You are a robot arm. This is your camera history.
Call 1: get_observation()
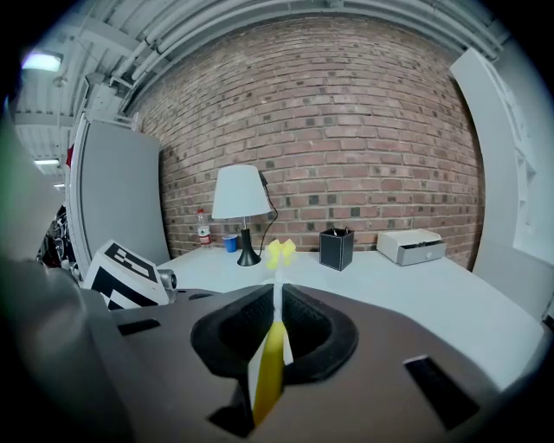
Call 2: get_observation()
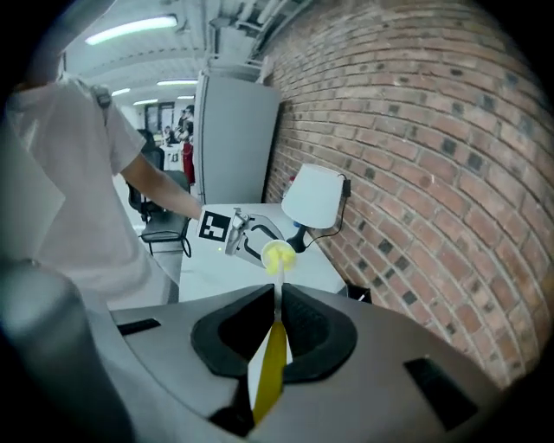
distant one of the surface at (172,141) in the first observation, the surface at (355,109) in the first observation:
The surface at (172,141) in the first observation.
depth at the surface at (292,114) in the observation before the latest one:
509 mm.
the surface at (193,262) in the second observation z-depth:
417 mm.
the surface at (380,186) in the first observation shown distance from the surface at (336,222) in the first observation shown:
256 mm.
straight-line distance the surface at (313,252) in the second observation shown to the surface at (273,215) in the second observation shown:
330 mm.
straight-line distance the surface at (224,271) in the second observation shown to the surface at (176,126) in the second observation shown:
3416 mm.
